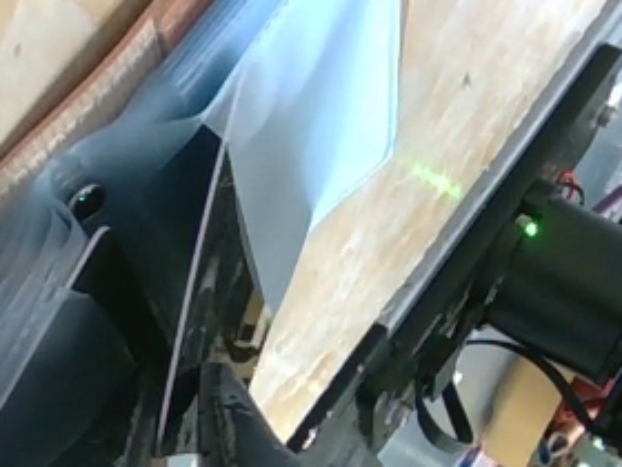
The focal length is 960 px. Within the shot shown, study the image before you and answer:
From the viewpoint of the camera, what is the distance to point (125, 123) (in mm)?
122

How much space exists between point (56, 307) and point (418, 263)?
252 mm

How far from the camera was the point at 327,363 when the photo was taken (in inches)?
12.26

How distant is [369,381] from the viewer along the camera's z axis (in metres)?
0.36

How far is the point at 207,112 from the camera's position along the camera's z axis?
0.13 m

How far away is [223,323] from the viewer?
0.17m

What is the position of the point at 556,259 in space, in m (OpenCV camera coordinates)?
(0.094, 0.010, 0.393)

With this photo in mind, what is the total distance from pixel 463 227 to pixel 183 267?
0.25m

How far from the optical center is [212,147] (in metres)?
0.14

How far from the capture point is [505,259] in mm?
394

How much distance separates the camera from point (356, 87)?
0.604 ft

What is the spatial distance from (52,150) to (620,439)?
32.2cm

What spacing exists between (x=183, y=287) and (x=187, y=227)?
0.034 feet

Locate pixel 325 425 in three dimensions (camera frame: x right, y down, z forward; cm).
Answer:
(0.4, 7.0, 35.0)

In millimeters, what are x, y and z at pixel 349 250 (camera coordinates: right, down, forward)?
(9, 5, 268)

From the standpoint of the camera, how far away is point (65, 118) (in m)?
0.12
